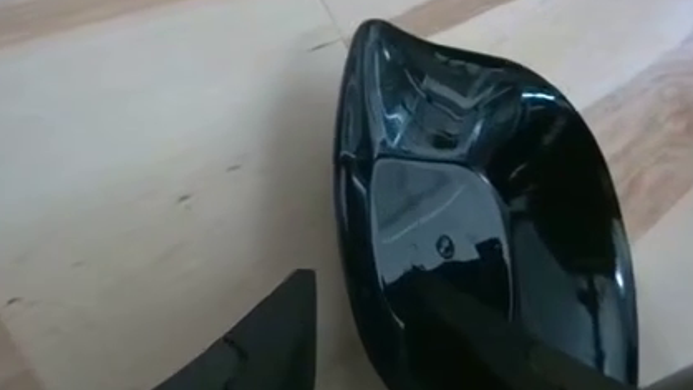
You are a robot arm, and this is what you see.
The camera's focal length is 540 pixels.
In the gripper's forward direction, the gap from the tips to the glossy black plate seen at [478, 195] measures 29 mm.
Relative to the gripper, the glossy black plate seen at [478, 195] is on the right.
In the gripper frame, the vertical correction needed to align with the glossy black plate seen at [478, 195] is 10 mm up.
